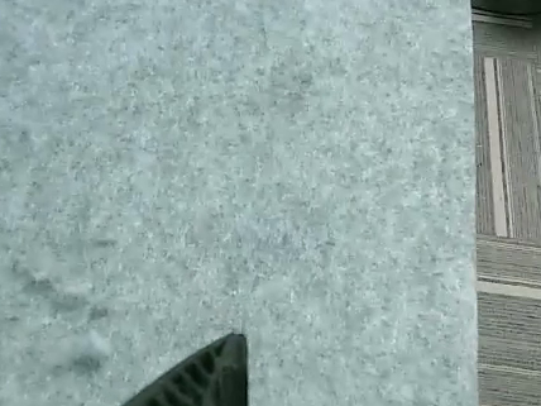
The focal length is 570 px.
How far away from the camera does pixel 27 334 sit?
0.630 feet

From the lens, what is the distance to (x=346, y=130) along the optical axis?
9.42 inches

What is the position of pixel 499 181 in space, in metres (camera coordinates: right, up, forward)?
(0.421, 0.040, 1.032)

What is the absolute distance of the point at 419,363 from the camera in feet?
0.627

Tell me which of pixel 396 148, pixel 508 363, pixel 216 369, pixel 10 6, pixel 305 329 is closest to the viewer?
pixel 216 369

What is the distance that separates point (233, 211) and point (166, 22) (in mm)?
103

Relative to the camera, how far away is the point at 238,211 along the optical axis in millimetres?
218

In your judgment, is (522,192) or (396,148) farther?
(522,192)

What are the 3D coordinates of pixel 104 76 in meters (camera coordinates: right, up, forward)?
(-0.070, 0.053, 0.248)

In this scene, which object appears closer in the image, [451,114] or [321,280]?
[321,280]

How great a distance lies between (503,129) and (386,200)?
3.203ft

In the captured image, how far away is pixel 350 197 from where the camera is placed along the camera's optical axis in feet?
0.731

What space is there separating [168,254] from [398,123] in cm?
11.1

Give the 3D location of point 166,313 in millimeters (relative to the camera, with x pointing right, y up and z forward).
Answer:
(-36, -38, 197)

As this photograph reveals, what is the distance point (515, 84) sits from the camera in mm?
1167

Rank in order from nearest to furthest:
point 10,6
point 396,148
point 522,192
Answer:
point 396,148 → point 10,6 → point 522,192

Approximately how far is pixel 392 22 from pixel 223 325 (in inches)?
6.53

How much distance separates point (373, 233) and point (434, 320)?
3.9 centimetres

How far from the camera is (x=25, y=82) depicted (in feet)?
0.803

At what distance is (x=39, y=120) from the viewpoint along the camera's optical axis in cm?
23.5

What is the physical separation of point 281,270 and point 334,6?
13.8 cm

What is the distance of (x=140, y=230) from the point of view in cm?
21.2

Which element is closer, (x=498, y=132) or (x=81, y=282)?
(x=81, y=282)
